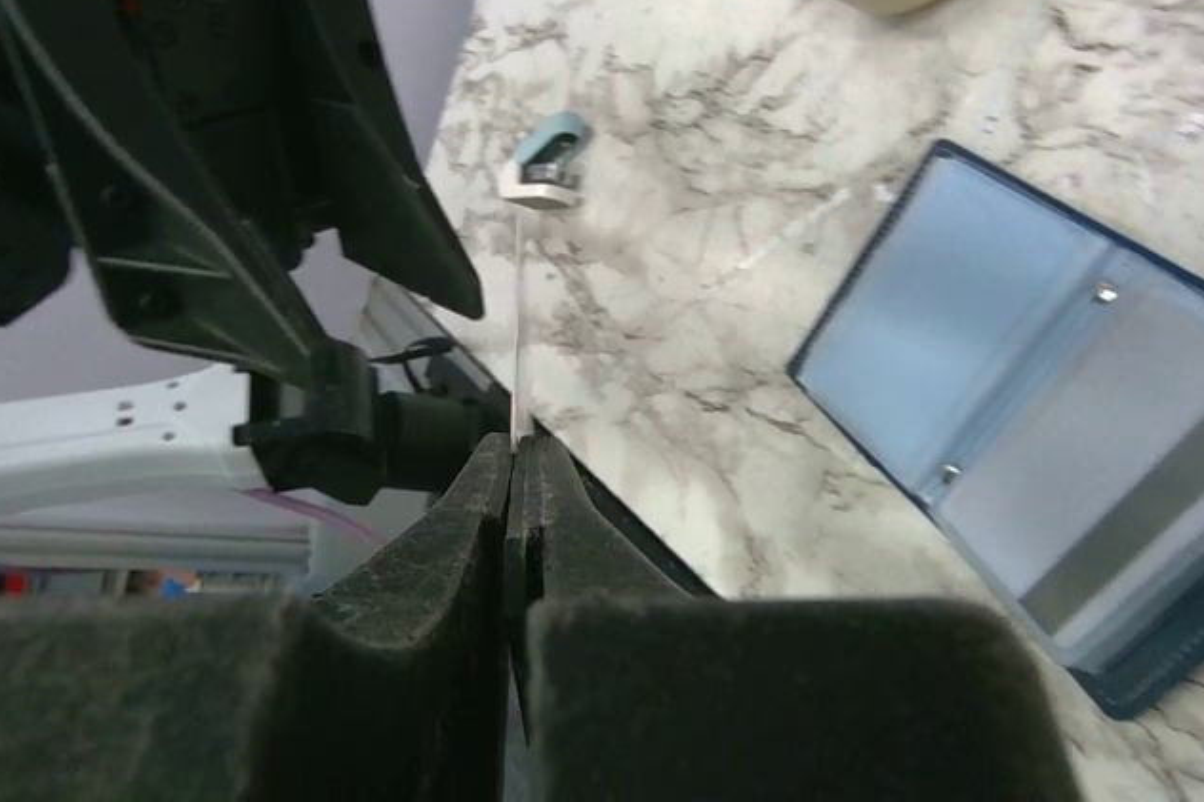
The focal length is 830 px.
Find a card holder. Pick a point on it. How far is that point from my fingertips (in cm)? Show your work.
Where the fingertips would meet: at (522, 452), depth ~ 14.9 cm
Card holder: at (1107, 421), depth ~ 22.1 cm
Ahead = object depth - fingertip depth = 22.1 - 14.9 = 7.2 cm
Right of the fingertips ~ 15.5 cm
Down from the fingertips ~ 0.1 cm
Total distance = sqrt(ahead**2 + right**2 + down**2) = sqrt(7.2**2 + 15.5**2 + 0.1**2) = 17.1 cm
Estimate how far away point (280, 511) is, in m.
0.78
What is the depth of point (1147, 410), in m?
0.21
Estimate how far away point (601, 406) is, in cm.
44.4
